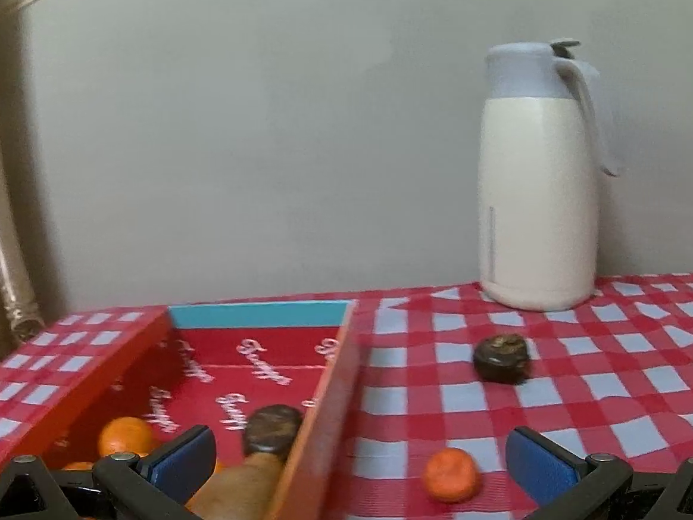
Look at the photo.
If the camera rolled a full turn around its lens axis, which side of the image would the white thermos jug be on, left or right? Right.
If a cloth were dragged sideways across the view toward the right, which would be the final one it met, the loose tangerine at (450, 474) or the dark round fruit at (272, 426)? The loose tangerine.
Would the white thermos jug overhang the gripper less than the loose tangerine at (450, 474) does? No.
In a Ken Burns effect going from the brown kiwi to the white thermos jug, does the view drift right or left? Right.
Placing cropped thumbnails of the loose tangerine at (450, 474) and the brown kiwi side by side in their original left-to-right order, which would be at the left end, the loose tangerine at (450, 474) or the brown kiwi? The brown kiwi.
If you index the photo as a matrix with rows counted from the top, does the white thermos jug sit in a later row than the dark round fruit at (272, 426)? No.
